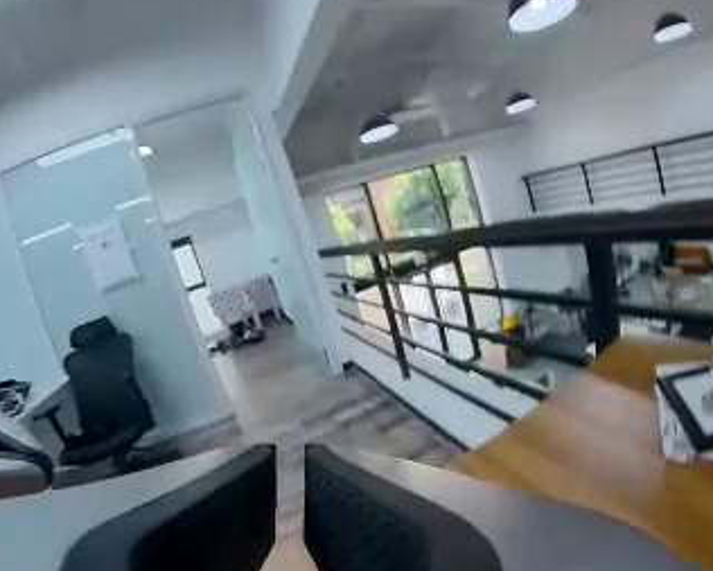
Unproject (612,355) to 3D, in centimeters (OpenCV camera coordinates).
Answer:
(52.9, 14.3, 63.7)

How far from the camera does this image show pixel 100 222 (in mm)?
2244

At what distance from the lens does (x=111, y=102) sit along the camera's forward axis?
2120 mm

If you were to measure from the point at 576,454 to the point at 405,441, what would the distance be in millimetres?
1418

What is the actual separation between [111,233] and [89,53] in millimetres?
1602

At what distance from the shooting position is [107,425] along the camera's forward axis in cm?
173.8

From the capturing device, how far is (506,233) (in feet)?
3.764

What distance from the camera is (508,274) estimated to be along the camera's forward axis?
7.518 meters

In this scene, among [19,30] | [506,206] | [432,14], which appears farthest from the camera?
[506,206]

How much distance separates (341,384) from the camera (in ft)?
8.830

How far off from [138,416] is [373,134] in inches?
177.62

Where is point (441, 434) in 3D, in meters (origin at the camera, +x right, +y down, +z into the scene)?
(0.440, 0.750, 1.677)

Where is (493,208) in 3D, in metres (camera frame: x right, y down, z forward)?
(3.139, -1.723, 7.639)

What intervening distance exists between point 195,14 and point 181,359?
2.967m

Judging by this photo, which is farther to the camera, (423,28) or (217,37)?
(423,28)

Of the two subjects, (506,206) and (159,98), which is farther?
(506,206)

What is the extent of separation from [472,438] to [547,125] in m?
7.461

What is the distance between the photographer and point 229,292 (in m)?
5.263

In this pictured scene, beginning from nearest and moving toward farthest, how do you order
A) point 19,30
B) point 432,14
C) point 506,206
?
point 19,30, point 432,14, point 506,206

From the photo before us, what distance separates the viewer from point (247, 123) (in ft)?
8.610

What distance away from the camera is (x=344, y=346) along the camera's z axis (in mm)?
2805

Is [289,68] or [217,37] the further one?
[217,37]

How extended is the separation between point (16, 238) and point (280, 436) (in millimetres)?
2647
